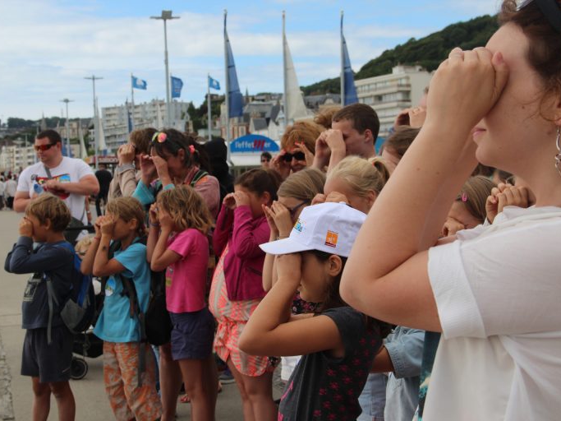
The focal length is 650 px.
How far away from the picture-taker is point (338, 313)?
2.47 metres

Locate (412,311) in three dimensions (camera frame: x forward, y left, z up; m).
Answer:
(1.28, -0.26, -0.20)

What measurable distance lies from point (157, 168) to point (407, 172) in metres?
4.42

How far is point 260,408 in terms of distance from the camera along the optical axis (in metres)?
4.19

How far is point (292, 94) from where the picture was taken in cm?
2820

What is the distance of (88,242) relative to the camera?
5792mm

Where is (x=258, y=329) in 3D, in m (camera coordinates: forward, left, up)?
(2.44, 0.08, -0.45)

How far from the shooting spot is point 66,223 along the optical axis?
5225 millimetres

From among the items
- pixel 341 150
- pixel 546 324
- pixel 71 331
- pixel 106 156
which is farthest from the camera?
pixel 106 156

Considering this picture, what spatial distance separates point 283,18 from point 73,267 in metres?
26.0

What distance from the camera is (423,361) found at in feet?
5.07

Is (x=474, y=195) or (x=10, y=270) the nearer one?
(x=474, y=195)

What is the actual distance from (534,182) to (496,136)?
123 mm

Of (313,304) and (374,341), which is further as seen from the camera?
(313,304)

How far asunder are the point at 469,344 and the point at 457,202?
2.02 m

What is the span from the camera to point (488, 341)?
4.03 feet

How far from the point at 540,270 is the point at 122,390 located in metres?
4.56

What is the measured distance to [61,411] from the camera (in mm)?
4905

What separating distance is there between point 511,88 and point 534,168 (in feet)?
0.55

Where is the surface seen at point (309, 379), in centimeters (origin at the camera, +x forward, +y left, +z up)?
(254, -11, -66)

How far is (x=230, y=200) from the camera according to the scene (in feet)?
15.3

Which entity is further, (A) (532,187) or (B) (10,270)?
(B) (10,270)

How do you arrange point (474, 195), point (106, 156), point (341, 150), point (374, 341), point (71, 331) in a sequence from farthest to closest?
point (106, 156)
point (71, 331)
point (341, 150)
point (474, 195)
point (374, 341)
